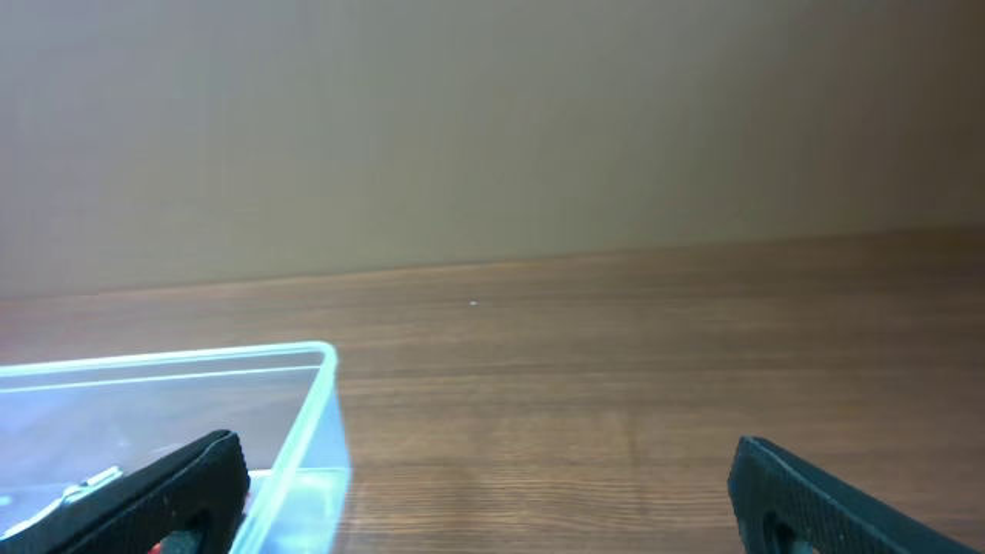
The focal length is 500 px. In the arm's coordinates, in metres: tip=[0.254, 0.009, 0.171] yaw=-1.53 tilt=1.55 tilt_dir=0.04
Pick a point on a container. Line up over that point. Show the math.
Container: pixel (97, 414)
Where the gripper would land: below the image
Gap right in the image ≈ -0.279 m
Gap up in the image ≈ 0.187 m
Image right, in the arm's axes = (cos(yaw), sin(yaw)) = (cos(-1.53), sin(-1.53)) = (0.041, -0.999)
Image up, in the arm's axes = (-sin(yaw), cos(yaw)) = (0.999, 0.041)
Move = gap right · image right + gap up · image up = -0.279 · (0.041, -0.999) + 0.187 · (0.999, 0.041) = (0.175, 0.286) m
Target = tip + move = (0.254, 0.009) + (0.175, 0.286) = (0.429, 0.295) m
Distance to move = √(0.175² + 0.286²) = 0.335 m
Already lined up (within 0.02 m)? 0.335 ≥ 0.02, so no
